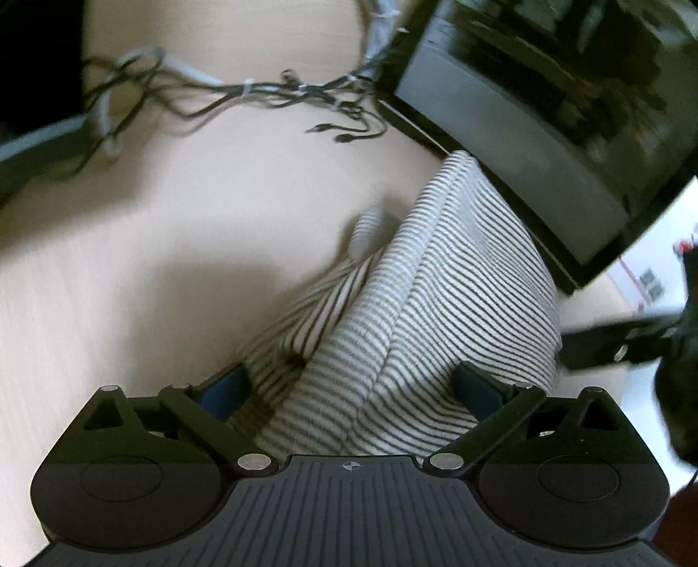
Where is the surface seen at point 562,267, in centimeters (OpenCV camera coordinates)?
(22.7, -2.7, 29.9)

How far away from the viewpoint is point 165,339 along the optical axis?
0.156 m

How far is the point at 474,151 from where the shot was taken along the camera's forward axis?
32.9 centimetres

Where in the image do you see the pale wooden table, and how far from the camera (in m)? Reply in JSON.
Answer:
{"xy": [174, 244], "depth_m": 0.189}

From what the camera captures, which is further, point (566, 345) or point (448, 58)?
point (448, 58)

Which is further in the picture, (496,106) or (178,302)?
(496,106)

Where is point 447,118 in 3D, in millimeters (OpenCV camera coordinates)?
(114, -204, 336)

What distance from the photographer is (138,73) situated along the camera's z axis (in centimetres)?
16.4

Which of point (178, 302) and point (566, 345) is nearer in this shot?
point (178, 302)

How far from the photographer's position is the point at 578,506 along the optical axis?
0.039 metres

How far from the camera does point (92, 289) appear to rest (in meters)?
0.151

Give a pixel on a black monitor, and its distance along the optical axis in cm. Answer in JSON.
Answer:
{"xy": [545, 113], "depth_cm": 25.6}

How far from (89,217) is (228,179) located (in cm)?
11.5

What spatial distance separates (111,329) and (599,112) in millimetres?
428

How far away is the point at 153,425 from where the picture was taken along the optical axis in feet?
0.251

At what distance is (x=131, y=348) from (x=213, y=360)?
4.7 cm

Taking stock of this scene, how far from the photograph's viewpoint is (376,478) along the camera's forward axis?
0.057 metres

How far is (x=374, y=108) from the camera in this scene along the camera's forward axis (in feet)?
1.292

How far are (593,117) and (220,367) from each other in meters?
0.377
